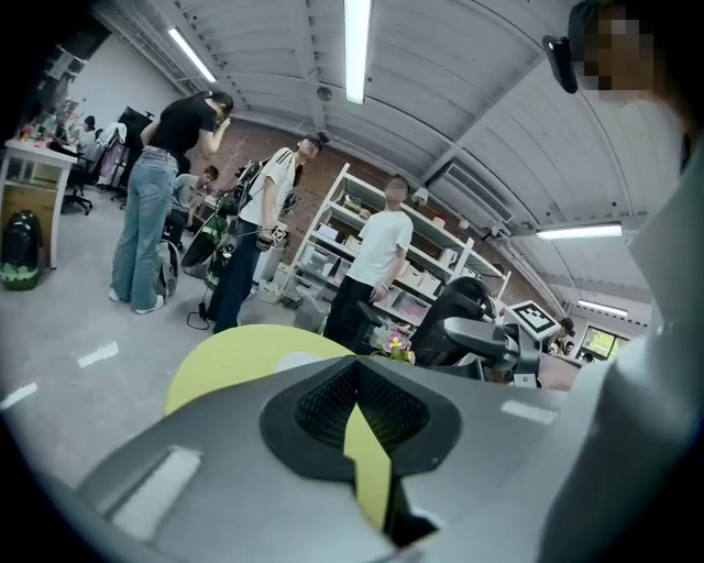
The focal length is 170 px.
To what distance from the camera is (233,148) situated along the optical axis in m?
2.20

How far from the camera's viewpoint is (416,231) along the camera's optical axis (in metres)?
2.52

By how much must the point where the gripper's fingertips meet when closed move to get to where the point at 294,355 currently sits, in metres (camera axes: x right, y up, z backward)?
(-0.148, -0.130, -0.249)

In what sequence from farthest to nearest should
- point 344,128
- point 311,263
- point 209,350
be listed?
1. point 344,128
2. point 311,263
3. point 209,350

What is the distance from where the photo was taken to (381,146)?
2.31 metres

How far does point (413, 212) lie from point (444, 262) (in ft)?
2.60

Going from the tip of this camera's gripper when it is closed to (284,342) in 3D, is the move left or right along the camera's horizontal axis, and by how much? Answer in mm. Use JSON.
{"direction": "left", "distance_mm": 187}

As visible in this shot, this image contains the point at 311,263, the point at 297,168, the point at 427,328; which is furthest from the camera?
the point at 311,263

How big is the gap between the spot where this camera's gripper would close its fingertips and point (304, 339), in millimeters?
395

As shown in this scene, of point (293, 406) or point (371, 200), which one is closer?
point (293, 406)

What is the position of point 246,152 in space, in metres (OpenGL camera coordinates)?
(-1.910, 2.264, -2.241)

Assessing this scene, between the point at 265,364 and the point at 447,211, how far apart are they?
3.18 metres

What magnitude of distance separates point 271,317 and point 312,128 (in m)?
3.03

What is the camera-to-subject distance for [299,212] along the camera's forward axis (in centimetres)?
243.1

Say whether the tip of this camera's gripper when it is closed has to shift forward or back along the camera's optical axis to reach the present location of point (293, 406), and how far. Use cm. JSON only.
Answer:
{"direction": "back", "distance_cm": 4.7}

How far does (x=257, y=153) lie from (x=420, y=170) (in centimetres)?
285.3

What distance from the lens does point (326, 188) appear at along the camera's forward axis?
2.42 m

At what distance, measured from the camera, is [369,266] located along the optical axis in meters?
1.21

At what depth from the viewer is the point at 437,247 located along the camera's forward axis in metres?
2.59

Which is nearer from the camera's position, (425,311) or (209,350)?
(209,350)

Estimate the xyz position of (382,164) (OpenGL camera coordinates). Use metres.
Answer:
(0.452, 1.811, -2.312)

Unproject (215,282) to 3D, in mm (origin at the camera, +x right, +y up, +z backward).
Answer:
(-1329, -36, -1323)

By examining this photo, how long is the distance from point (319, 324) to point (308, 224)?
1.58 metres

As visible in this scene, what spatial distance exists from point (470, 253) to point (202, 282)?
3.31 metres

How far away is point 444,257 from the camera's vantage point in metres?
2.08

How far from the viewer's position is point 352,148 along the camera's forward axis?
2251mm

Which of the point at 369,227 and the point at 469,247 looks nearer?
the point at 369,227
